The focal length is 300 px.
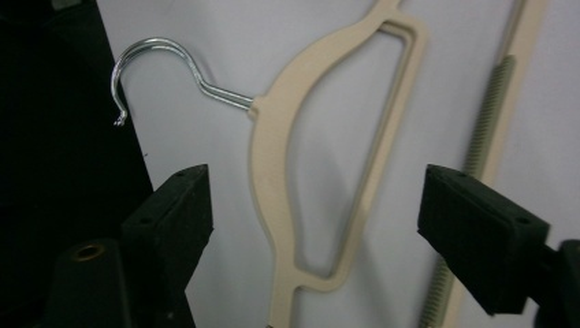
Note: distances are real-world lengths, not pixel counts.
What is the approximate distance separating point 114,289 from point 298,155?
0.380 ft

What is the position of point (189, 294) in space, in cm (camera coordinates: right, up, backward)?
(-4.9, -6.5, -14.6)

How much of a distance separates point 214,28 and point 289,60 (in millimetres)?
47

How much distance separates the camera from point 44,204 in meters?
0.172

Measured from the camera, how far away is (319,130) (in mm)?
161

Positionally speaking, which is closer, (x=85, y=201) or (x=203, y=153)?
(x=203, y=153)

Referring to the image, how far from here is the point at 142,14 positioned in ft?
0.553

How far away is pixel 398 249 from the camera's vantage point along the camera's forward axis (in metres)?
0.153

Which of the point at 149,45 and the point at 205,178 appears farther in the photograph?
the point at 149,45

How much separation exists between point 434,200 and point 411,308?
0.088 metres

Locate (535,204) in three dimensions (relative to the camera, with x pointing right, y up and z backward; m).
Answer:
(0.132, -0.022, -0.159)

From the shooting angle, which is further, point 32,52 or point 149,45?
point 32,52

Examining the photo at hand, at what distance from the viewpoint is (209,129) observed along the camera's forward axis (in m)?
0.160

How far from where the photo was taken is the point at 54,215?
17.5 cm

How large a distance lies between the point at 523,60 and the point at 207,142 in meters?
0.182

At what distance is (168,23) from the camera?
0.168 m

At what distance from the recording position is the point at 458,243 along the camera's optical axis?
80 mm
